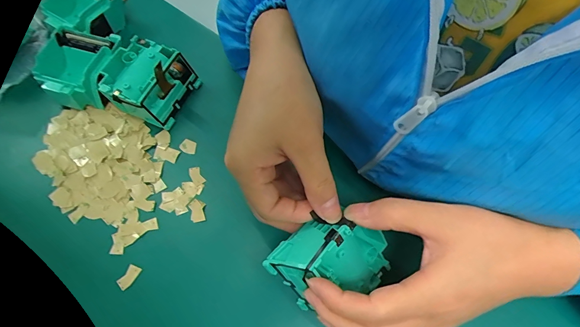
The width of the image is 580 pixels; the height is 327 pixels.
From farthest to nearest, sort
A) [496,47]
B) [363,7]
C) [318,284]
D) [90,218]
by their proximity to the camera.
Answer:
[90,218]
[318,284]
[363,7]
[496,47]

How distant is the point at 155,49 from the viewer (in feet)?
1.124

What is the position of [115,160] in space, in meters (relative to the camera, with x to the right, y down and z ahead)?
(-0.168, -0.003, 0.325)

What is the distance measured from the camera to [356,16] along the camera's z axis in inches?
7.80

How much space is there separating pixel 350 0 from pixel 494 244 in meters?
0.171

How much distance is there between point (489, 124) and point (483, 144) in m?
0.013

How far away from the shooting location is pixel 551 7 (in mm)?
157

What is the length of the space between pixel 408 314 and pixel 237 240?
0.170 meters

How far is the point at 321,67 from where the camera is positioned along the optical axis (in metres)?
0.228

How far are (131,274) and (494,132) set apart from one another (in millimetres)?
295

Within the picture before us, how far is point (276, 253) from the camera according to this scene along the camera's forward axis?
0.792 ft

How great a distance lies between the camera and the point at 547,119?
174 mm

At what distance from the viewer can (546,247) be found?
0.206 m

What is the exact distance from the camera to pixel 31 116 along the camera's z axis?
0.377 meters

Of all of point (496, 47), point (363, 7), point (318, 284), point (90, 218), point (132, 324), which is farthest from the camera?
point (90, 218)

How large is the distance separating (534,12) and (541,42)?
0.102ft

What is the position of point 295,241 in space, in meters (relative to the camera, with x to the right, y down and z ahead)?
(0.004, 0.057, 0.243)

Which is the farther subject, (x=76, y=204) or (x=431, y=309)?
(x=76, y=204)

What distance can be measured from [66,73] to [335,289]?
14.15 inches

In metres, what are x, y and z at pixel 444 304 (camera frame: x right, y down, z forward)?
(0.090, 0.082, 0.196)

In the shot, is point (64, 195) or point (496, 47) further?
point (64, 195)

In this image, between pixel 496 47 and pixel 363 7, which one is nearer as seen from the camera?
pixel 496 47

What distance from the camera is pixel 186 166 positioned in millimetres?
336
